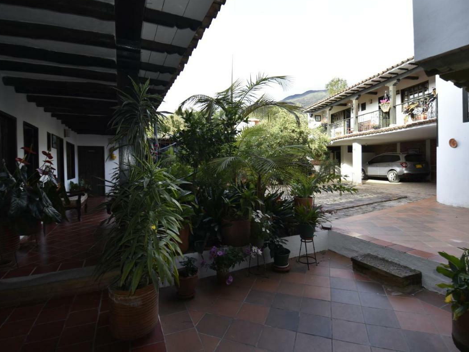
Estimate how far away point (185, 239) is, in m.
3.062
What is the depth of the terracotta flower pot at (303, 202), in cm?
417.2
